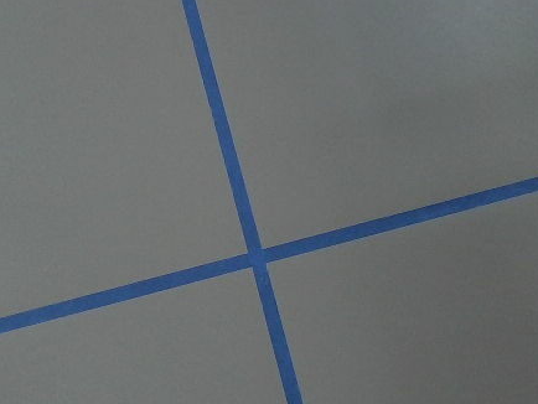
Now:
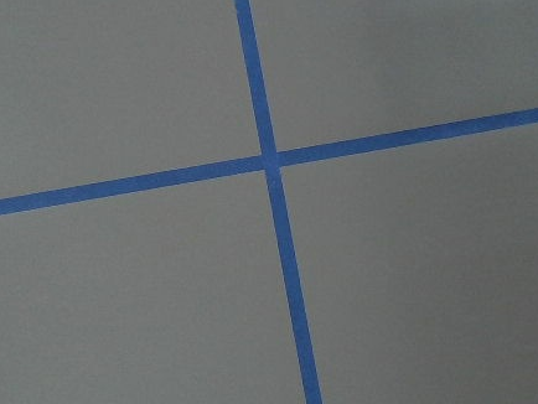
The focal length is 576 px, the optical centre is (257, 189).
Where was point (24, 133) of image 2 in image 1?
[21, 251]
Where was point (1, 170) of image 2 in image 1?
[2, 289]
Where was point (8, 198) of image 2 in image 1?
[9, 316]
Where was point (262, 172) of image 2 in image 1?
[250, 270]
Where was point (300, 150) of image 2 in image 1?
[284, 245]
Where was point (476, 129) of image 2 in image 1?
[450, 210]
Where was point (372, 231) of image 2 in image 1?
[360, 317]
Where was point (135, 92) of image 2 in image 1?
[124, 203]
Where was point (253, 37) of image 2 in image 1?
[231, 142]
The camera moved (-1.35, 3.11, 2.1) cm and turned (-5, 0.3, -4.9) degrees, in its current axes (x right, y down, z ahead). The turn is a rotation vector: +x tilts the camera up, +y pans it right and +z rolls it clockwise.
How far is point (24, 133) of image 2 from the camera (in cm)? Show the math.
Match in image 1: (21, 251)
Lens distortion: small
Without the rotation = (21, 251) rotated by (5, -0.3, 4.9) degrees = (16, 180)
Disparity in y = 180 - 133 = 47 px
Pixels from centre = 180 - 189 = -9 px
Depth = (focal length * move down - pixels from centre * move ahead) / disparity = (576 * 3.11 - (-9) * 2.1) / 47 = (1791.36 - (-18.9)) / 47 = 1810.26 / 47 = 38.5 cm
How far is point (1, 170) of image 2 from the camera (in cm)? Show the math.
Match in image 1: (2, 289)
Lens distortion: small
Without the rotation = (2, 289) rotated by (5, -0.3, 4.9) degrees = (-5, 216)
Disparity in y = 216 - 170 = 46 px
Pixels from centre = 216 - 189 = 27 px
Depth = (focal length * move down - pixels from centre * move ahead) / disparity = (576 * 3.11 - 27 * 2.1) / 46 = (1791.36 - 56.7) / 46 = 1734.66 / 46 = 37.7 cm
